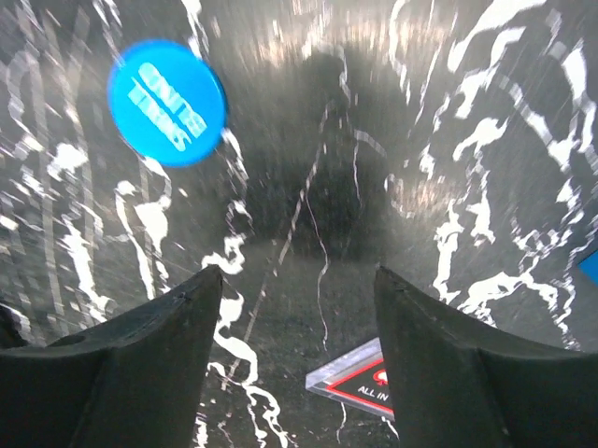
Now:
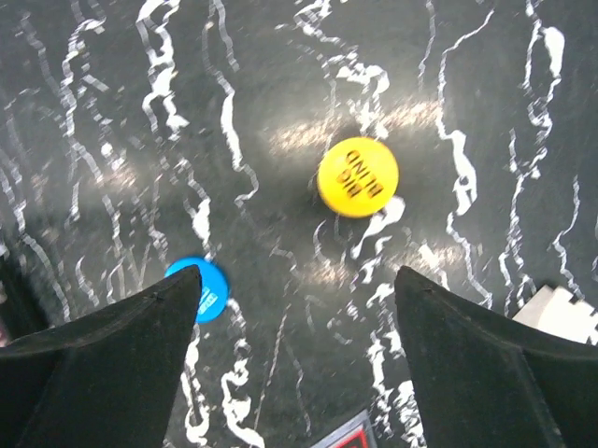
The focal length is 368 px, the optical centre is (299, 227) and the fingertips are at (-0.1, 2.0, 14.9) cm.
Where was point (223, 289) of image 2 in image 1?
[218, 110]
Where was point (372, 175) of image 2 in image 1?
out of view
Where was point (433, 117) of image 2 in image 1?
out of view
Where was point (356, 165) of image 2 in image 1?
out of view
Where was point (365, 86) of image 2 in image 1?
out of view
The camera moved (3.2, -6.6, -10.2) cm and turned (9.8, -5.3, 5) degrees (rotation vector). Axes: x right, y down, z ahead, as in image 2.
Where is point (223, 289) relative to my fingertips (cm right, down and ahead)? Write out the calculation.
In image 1: (218, 110)
Lens distortion: small
Corrected for the turn = (218, 110) rotated by (-9.8, 5.3, -5) degrees = (249, 183)
Disparity in y = 183 - 289 = -106 px
Pixels from centre = 183 - 227 = -44 px
Depth = (focal length · move down - pixels from centre · move ahead) / disparity = (368 · (-6.6) - (-44) · (-10.2)) / (-106) = (-2428.8 - 448.8) / (-106) = -2877.6 / (-106) = 27.1 cm
Right of the camera = (x - centre x) · depth / focal length = (223 - 299) · 27.1 / 368 = -5.6 cm
Down from the camera = (y - centre y) · depth / focal length = (289 - 227) · 27.1 / 368 = 4.6 cm
From the fingertips = (right, down, depth) - fingertips = (-5.6, 4.6, 27.1) - (-0.1, 2.0, 14.9) = (-5.5, 2.6, 12.2) cm
Would the fingertips close on that exact spot? no
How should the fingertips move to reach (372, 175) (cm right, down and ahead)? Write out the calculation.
In image 1: out of view, so can't triangulate
Estimated depth ≈ 22.7 cm
Right of the camera = (x - centre x) · depth / focal length = (372 - 299) · 22.7 / 368 = 4.5 cm
Down from the camera = (y - centre y) · depth / focal length = (175 - 227) · 22.7 / 368 = -3.2 cm
From the fingertips = (right, down, depth) - fingertips = (4.5, -3.2, 22.7) - (-0.1, 2.0, 14.9) = (4.6, -5.2, 7.8) cm
Would the fingertips close on that exact spot? no
